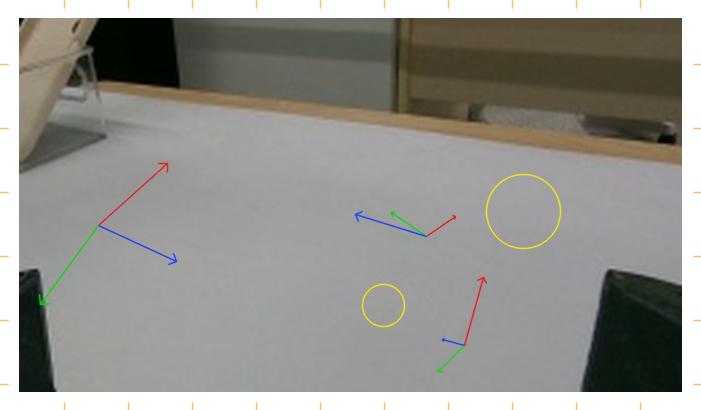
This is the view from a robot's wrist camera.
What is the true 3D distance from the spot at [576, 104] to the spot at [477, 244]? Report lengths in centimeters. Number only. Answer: 126.5
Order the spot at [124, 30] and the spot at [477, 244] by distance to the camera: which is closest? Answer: spot at [477, 244]
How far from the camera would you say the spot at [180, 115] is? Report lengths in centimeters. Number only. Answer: 52.6
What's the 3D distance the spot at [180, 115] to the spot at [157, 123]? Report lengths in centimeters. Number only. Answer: 2.7
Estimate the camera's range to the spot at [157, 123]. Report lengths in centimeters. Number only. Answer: 50.8
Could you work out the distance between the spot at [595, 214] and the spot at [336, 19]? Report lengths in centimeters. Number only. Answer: 135.5
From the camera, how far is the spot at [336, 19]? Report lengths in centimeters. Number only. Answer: 159.0
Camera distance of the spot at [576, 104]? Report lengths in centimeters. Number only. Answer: 146.7
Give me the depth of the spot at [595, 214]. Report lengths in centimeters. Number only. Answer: 34.1
